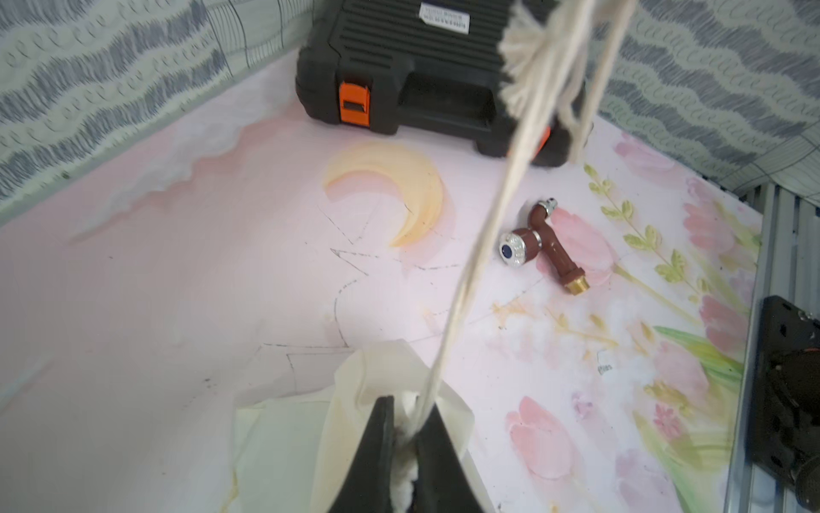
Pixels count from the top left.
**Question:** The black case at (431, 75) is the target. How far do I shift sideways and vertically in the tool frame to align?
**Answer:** 3.3 centimetres to the right, then 10.7 centimetres up

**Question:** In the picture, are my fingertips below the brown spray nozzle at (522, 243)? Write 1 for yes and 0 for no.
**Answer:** 1

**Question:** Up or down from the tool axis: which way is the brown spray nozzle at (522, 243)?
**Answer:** down

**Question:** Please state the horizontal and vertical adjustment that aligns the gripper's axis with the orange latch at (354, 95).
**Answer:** 5.9 centimetres to the left, then 8.7 centimetres up

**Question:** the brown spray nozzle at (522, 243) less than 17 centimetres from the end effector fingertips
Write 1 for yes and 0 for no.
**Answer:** 0

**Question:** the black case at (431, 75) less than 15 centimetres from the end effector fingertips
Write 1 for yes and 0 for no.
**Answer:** 0

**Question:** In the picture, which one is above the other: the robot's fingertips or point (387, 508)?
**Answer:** the robot's fingertips

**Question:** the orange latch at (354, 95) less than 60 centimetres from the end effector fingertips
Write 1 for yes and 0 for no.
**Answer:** 1

